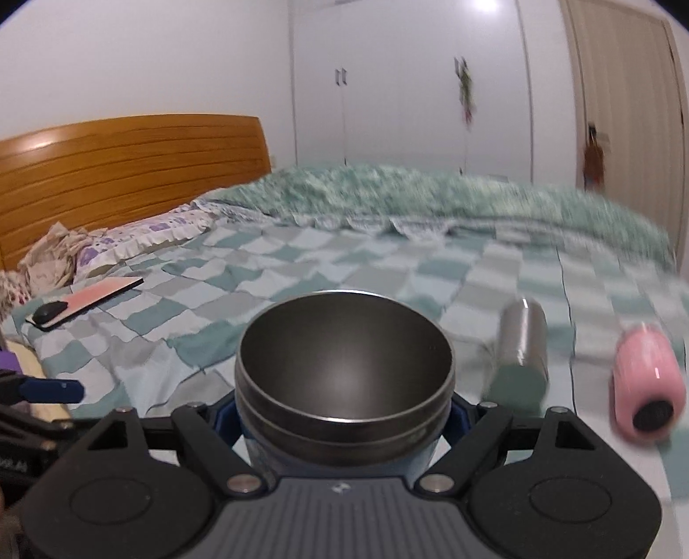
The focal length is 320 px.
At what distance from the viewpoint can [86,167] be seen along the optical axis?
100.7 centimetres

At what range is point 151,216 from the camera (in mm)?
1345

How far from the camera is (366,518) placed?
4.4cm

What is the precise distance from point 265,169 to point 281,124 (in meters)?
0.471

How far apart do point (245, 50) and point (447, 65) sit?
1.338 m

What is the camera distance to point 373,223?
974mm

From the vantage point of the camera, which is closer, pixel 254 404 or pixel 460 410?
pixel 254 404

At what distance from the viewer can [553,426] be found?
0.070 m

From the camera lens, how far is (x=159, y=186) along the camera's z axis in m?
1.368

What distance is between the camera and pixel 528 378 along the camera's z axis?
0.254 m

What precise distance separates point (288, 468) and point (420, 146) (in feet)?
7.199

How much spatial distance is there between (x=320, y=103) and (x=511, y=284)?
7.179 ft

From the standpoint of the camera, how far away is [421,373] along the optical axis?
12.2 cm

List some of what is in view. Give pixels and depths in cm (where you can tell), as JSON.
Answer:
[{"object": "pink bottle", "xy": [648, 384]}, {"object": "steel bottle", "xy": [520, 349], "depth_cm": 27.6}, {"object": "cup", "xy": [344, 375], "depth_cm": 13.6}, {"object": "pink-covered book", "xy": [88, 300], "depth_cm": 57.1}, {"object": "pillow", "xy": [157, 232], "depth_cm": 97.7}]

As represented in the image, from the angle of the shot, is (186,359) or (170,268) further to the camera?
(170,268)

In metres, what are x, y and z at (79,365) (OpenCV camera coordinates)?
(-0.371, 0.109, 0.335)

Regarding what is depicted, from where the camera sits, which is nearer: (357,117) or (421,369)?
(421,369)

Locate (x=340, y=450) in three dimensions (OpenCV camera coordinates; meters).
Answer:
(-0.001, 0.046, 0.080)
